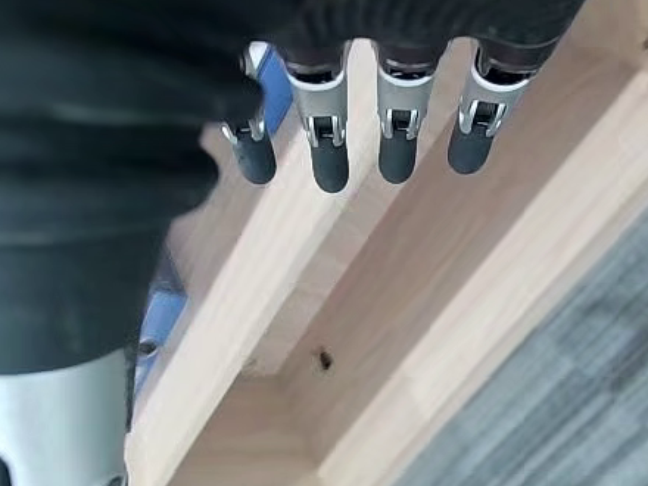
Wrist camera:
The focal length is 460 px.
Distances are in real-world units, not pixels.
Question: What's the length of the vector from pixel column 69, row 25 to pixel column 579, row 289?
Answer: about 28.3 inches

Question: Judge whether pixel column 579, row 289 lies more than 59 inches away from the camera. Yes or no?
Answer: no

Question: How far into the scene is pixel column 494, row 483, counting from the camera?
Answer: about 26.2 inches

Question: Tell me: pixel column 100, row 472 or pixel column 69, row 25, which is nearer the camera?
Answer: pixel column 69, row 25

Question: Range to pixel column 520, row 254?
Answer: about 26.0 inches

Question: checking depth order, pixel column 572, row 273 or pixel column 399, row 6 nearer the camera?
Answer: pixel column 399, row 6

